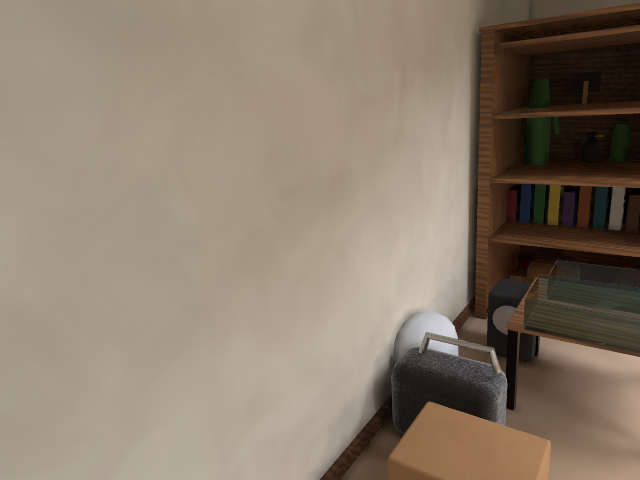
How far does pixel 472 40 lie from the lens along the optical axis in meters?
3.028

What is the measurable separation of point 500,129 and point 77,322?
3.041 m

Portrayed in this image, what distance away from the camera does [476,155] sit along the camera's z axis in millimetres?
3361

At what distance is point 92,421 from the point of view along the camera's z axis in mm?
1114

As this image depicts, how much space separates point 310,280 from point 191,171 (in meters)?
0.710

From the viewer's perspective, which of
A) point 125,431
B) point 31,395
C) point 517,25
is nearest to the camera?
point 31,395

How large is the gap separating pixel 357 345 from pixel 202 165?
4.065 feet

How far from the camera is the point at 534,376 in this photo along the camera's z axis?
275.6cm

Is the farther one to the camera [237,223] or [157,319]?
[237,223]

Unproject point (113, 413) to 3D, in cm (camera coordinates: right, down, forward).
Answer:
(-52.3, 43.9, 115.8)

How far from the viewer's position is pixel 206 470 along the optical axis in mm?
1447

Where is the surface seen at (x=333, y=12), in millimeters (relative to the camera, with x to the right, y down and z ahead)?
(51, -864, 1737)

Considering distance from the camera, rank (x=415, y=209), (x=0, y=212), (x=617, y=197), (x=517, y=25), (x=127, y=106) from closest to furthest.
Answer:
(x=0, y=212), (x=127, y=106), (x=415, y=209), (x=517, y=25), (x=617, y=197)

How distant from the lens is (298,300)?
5.745ft

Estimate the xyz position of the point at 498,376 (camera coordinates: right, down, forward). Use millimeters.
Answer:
(825, 631, 2113)

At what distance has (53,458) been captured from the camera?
1045 millimetres

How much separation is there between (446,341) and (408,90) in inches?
49.67

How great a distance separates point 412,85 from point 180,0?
145.4cm

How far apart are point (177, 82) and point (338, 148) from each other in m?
0.798

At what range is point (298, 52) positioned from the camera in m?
1.595

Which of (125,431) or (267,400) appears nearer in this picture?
(125,431)

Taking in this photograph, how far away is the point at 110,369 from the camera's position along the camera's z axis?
3.733ft

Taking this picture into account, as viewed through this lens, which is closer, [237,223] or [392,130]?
[237,223]
